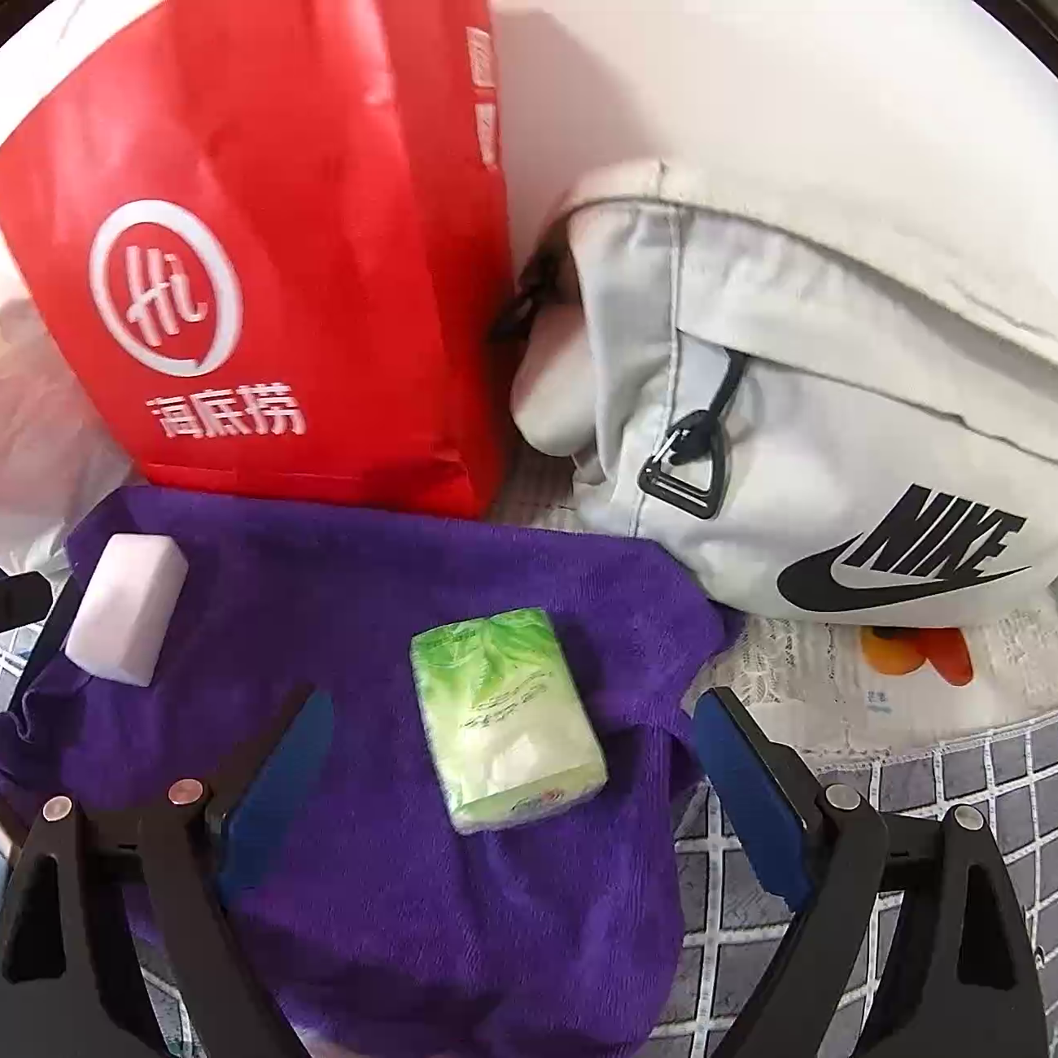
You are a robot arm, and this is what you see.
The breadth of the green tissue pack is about 5.5 cm.
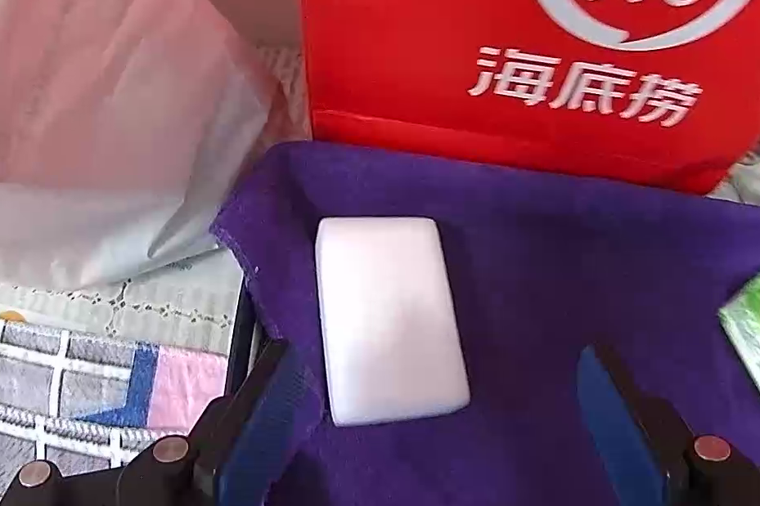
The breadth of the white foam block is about 5.1 cm.
